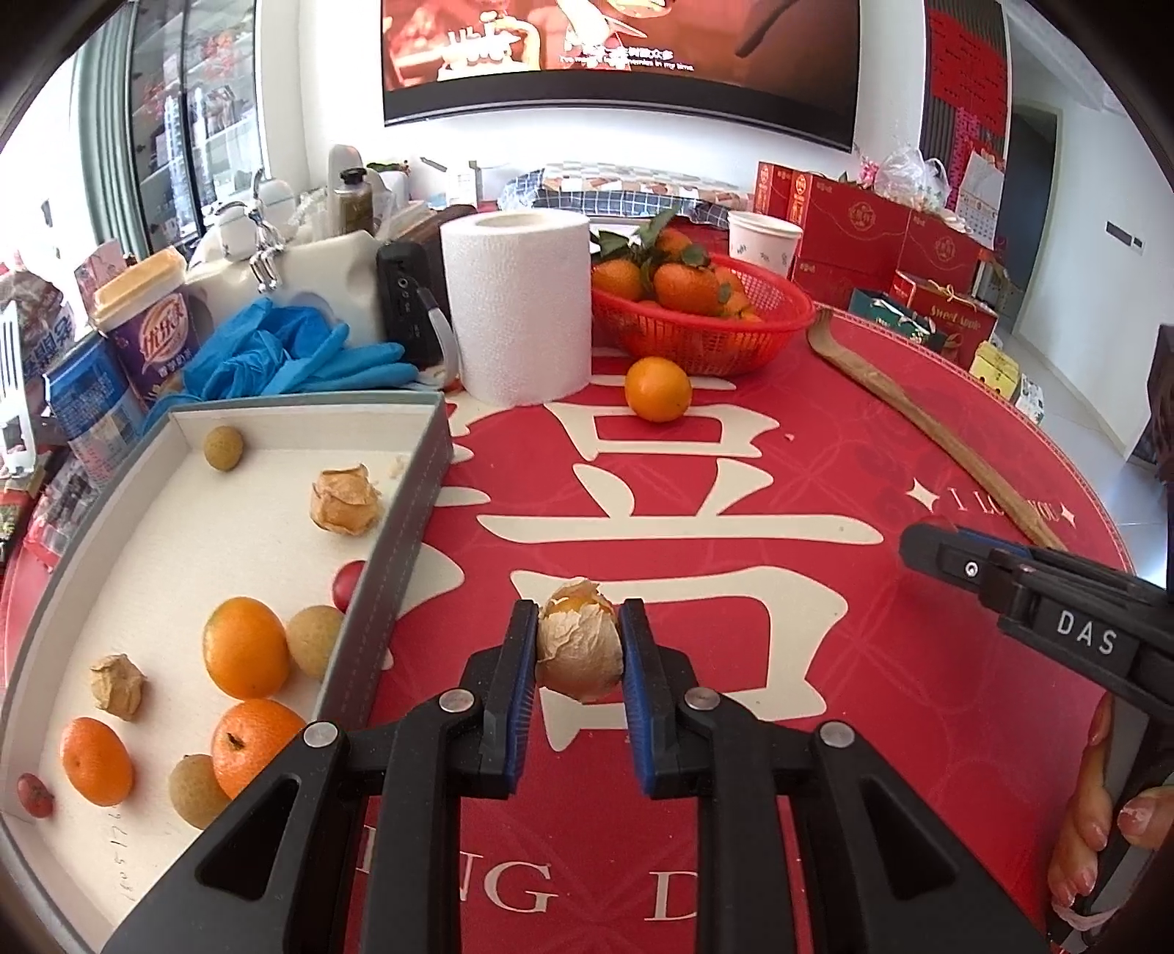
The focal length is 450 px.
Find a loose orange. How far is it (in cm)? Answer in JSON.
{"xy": [660, 389], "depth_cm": 21.8}
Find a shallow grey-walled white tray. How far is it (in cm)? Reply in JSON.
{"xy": [412, 515], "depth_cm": 16.8}
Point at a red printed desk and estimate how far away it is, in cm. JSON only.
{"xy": [808, 469], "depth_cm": 21.5}
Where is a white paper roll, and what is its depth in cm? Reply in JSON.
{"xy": [517, 310], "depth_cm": 20.9}
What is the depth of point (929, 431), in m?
0.239
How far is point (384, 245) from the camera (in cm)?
22.6
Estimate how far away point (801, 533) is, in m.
0.184
